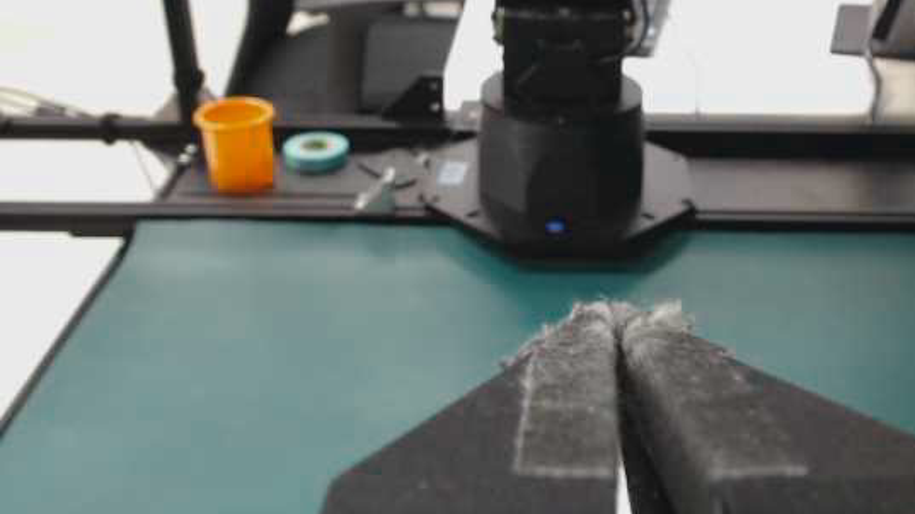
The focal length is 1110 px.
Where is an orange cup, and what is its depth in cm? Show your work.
Location: (235, 142)
Edges: (234, 97), (234, 194)
Size in pixels = 194 - 97 = 97 px
Actual size ≈ 8.3 cm
Depth = focal length · actual size / size in pixels = 1110 · 8.3 / 97 = 95.0 cm
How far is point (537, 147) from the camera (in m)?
0.778
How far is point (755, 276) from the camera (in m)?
0.796
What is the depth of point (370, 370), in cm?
68.1
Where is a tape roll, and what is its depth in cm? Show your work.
Location: (316, 150)
Edges: (281, 153), (350, 153)
Size in pixels = 350 - 281 = 69 px
Actual size ≈ 5.7 cm
Depth = focal length · actual size / size in pixels = 1110 · 5.7 / 69 = 91.7 cm
